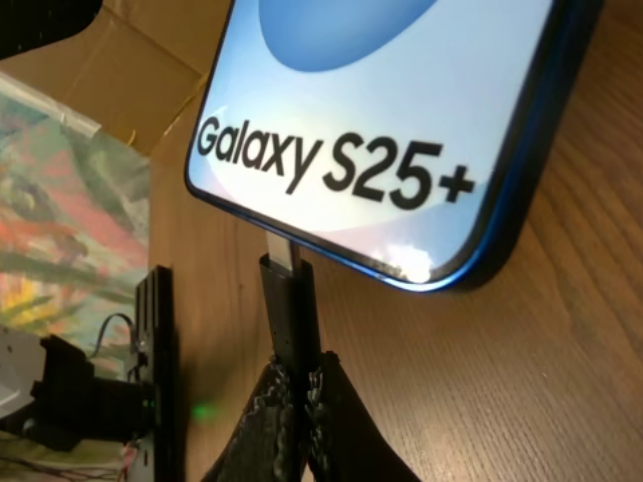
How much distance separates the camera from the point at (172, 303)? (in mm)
Depth: 576 mm.
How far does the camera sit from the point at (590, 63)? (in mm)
307 mm or so.
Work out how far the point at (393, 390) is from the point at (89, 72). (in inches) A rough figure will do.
About 30 in apart.
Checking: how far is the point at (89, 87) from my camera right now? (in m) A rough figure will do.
Depth: 0.77 m.
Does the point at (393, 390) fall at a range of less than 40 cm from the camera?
yes
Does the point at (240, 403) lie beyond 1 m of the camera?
no
